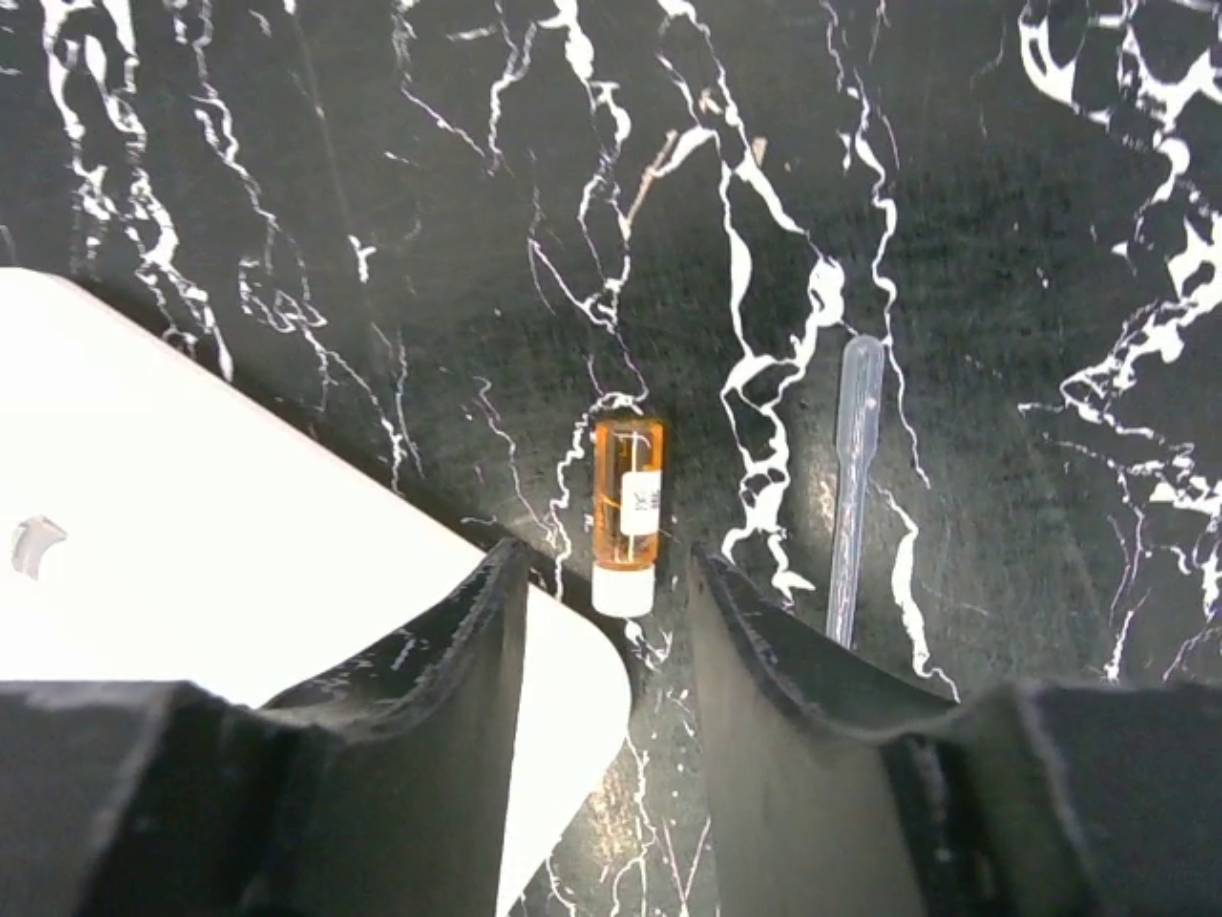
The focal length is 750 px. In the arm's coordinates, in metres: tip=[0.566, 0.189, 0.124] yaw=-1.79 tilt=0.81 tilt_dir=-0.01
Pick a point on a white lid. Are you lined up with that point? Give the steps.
White lid: pixel (621, 593)
Going straight down, the gripper lands at: (682, 499)
Offset right in the picture ≈ -0.017 m
Offset up in the picture ≈ -0.028 m
Picture right, in the arm's axes = (cos(yaw), sin(yaw)) = (cos(-1.79), sin(-1.79)) = (-0.217, -0.976)
Picture up, in the arm's axes = (-sin(yaw), cos(yaw)) = (0.976, -0.217)
Move = offset right · picture right + offset up · picture up = -0.017 · (-0.217, -0.976) + (-0.028) · (0.976, -0.217) = (-0.024, 0.023) m
Goal = tip + move = (0.566, 0.189) + (-0.024, 0.023) = (0.542, 0.212) m
Distance to move = √((-0.024)² + 0.023²) = 0.033 m
Lined up (within 0.02 m)? 0.033 ≥ 0.02, so no
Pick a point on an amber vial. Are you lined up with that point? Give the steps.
Amber vial: pixel (625, 440)
Going straight down, the gripper lands at: (682, 499)
Offset right in the picture ≈ -0.016 m
Offset up in the picture ≈ 0.021 m
Picture right, in the arm's axes = (cos(yaw), sin(yaw)) = (cos(-1.79), sin(-1.79)) = (-0.217, -0.976)
Picture up, in the arm's axes = (-sin(yaw), cos(yaw)) = (0.976, -0.217)
Move = offset right · picture right + offset up · picture up = -0.016 · (-0.217, -0.976) + 0.021 · (0.976, -0.217) = (0.024, 0.011) m
Goal = tip + move = (0.566, 0.189) + (0.024, 0.011) = (0.590, 0.200) m
Distance to move = √(0.024² + 0.011²) = 0.026 m
Lined up (within 0.02 m)? 0.026 ≥ 0.02, so no
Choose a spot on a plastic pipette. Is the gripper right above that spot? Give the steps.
Plastic pipette: pixel (863, 354)
Going straight down, the gripper lands at: (682, 499)
Offset right in the picture ≈ 0.058 m
Offset up in the picture ≈ 0.048 m
Picture right, in the arm's axes = (cos(yaw), sin(yaw)) = (cos(-1.79), sin(-1.79)) = (-0.217, -0.976)
Picture up, in the arm's axes = (-sin(yaw), cos(yaw)) = (0.976, -0.217)
Move = offset right · picture right + offset up · picture up = 0.058 · (-0.217, -0.976) + 0.048 · (0.976, -0.217) = (0.034, -0.067) m
Goal = tip + move = (0.566, 0.189) + (0.034, -0.067) = (0.600, 0.122) m
Distance to move = √(0.034² + (-0.067)²) = 0.075 m
Lined up (within 0.02 m)? 0.075 ≥ 0.02, so no
